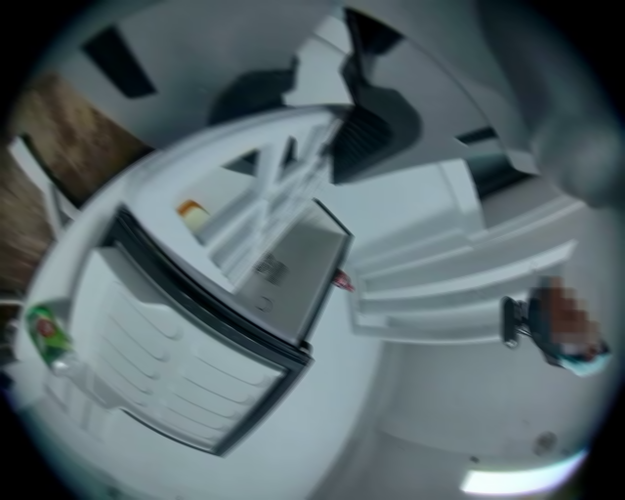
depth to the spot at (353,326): 111.3 centimetres
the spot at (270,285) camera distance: 51.4 centimetres
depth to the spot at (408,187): 67.2 centimetres
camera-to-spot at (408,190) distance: 68.6 centimetres
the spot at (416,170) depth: 59.5 centimetres
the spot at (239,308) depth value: 26.6 centimetres
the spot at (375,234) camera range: 98.7 centimetres
